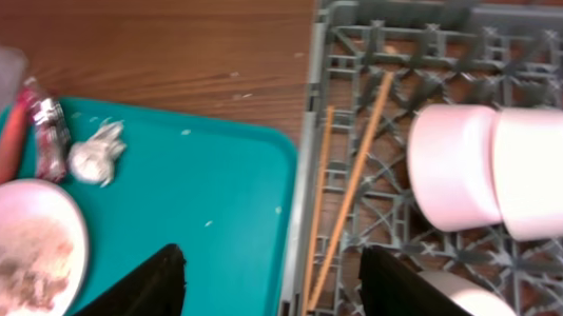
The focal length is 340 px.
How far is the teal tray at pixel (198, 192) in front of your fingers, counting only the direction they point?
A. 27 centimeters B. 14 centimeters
A
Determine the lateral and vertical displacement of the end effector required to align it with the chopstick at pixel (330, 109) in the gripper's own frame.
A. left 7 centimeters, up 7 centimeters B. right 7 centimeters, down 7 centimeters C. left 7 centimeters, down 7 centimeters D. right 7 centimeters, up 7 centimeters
B
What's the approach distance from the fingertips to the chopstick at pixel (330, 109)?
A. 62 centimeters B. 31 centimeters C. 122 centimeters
B
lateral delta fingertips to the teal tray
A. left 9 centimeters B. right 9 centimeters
A
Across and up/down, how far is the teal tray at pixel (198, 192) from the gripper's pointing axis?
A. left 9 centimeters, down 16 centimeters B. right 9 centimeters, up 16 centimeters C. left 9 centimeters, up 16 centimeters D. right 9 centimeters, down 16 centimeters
A
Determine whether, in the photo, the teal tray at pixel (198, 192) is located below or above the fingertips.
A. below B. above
B
